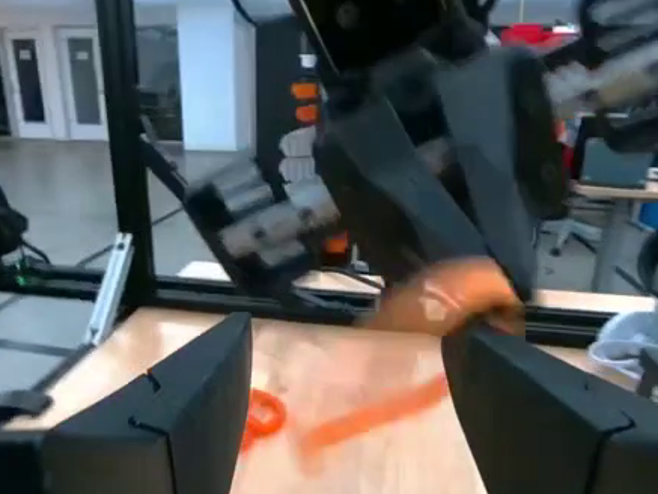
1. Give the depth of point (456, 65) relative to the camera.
16.7 centimeters.
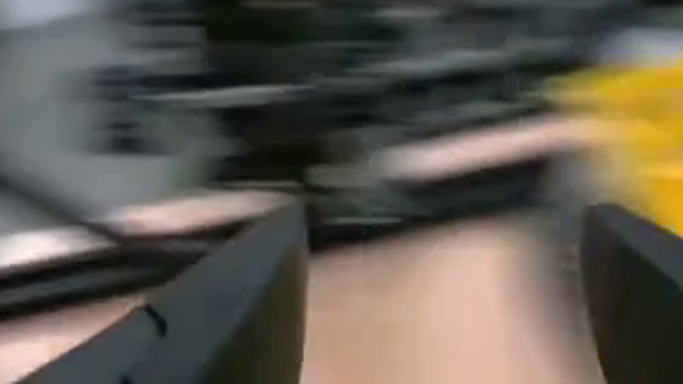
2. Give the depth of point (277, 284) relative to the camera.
8.5 centimeters.
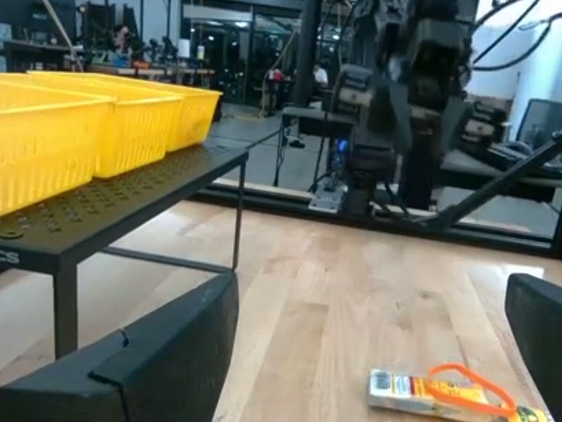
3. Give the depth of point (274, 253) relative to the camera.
62.5 centimeters.
